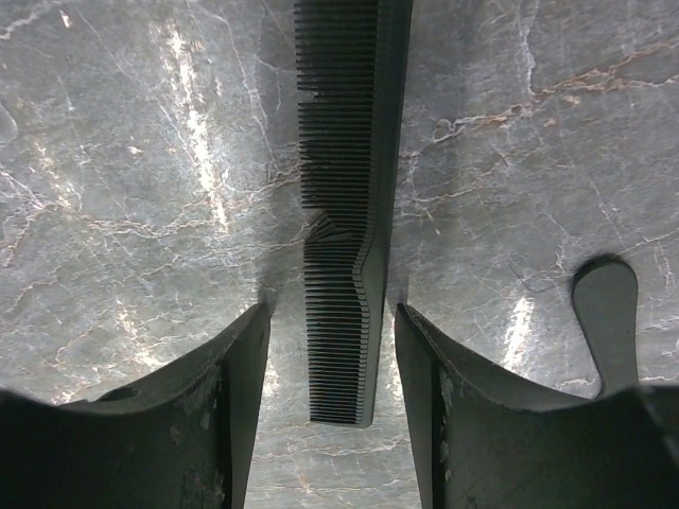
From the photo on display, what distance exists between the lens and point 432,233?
0.13 meters

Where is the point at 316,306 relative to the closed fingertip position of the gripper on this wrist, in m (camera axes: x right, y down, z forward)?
(-0.006, -0.002, 0.002)

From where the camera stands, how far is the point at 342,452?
21.1 centimetres

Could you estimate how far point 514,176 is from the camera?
0.12 metres

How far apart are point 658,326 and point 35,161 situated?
0.22m

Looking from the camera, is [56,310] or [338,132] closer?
[338,132]

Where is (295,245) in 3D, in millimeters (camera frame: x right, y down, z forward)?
(-14, -3, 136)

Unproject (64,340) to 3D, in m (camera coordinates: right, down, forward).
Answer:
(-0.108, 0.034, 0.162)

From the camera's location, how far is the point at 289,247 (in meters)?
0.14

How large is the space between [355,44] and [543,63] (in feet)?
0.16

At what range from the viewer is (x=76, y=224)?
0.13m

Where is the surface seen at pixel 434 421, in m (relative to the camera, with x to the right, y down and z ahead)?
(0.021, 0.036, 0.090)

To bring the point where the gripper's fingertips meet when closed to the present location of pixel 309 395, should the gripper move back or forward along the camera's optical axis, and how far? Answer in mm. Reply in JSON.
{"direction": "forward", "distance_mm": 32}

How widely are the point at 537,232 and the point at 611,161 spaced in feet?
0.09

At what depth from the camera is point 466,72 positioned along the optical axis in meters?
0.10

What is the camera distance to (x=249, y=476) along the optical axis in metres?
0.23

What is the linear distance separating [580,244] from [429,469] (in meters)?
0.09

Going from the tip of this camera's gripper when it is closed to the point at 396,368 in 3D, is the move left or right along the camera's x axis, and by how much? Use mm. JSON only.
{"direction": "right", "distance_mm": 26}

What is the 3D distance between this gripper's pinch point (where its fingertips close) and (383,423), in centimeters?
7.9

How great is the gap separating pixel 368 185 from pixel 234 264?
0.05 metres

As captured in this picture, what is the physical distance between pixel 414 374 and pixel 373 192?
0.05 metres

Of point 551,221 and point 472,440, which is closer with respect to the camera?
point 472,440

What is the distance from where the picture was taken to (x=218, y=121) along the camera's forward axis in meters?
0.11

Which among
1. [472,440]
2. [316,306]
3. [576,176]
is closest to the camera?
[472,440]

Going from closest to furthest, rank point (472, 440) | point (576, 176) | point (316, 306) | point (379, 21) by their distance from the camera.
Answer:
point (472, 440) < point (379, 21) < point (576, 176) < point (316, 306)

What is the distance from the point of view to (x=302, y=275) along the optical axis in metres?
0.14

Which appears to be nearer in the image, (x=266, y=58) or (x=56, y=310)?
(x=266, y=58)
